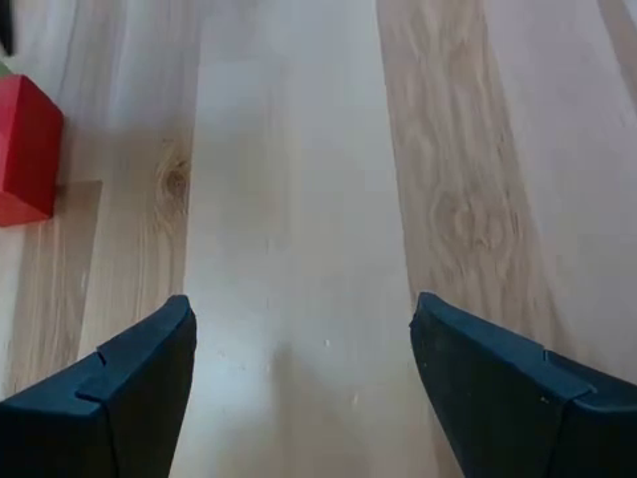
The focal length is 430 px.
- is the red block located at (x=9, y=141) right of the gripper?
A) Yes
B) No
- B
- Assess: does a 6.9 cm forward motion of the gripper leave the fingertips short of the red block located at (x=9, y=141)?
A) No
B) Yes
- B
